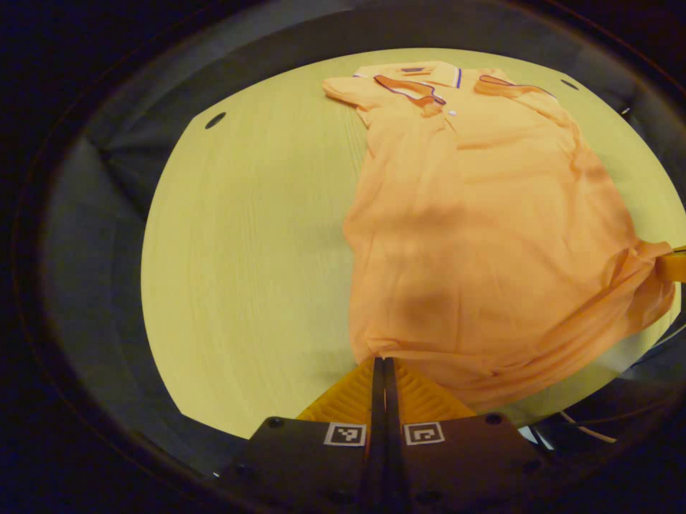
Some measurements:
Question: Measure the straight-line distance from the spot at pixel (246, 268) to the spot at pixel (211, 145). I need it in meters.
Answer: Taking depth into account, the spot at pixel (246, 268) and the spot at pixel (211, 145) are 0.325 m apart.

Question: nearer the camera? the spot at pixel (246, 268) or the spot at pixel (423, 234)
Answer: Of the two, the spot at pixel (246, 268) and the spot at pixel (423, 234), the one nearest the camera is the spot at pixel (423, 234).

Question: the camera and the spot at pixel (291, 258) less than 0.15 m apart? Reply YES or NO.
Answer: NO

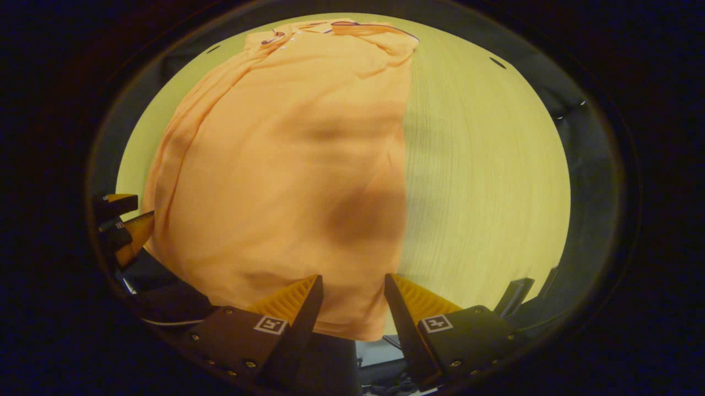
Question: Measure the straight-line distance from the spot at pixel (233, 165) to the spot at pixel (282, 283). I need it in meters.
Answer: Taking depth into account, the spot at pixel (233, 165) and the spot at pixel (282, 283) are 0.120 m apart.

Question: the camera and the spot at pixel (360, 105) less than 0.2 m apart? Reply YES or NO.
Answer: YES

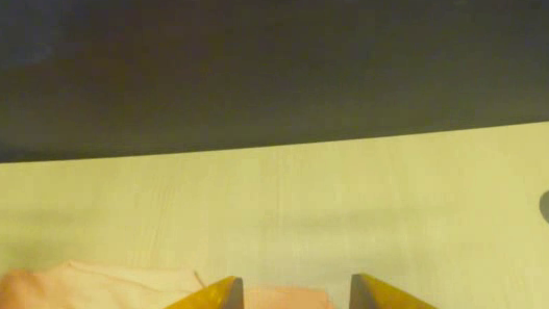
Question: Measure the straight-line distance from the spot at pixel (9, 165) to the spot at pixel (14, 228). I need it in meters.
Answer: Taking depth into account, the spot at pixel (9, 165) and the spot at pixel (14, 228) are 0.155 m apart.

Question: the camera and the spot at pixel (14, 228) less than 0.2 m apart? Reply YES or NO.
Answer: NO

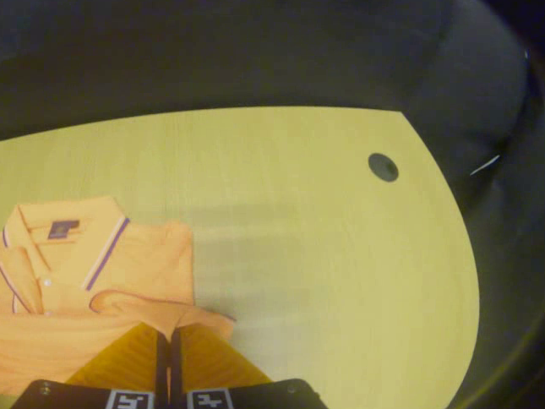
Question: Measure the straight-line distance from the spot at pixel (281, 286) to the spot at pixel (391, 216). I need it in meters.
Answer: Taking depth into account, the spot at pixel (281, 286) and the spot at pixel (391, 216) are 0.197 m apart.

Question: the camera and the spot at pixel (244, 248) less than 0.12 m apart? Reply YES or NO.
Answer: NO

